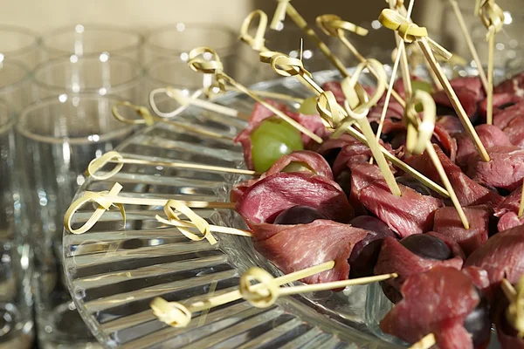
**How far away does the clear glass tumbler near (90,77) sit from the point where this was shot?**
Approx. 26.9 in.

**Work out how far the dark olive near (299,215) is from the camera's viewpoint.**
Approx. 15.1 in.

**Give the depth of the cured red meat near (292,196) relative to the camera.**
Approx. 15.7 in.

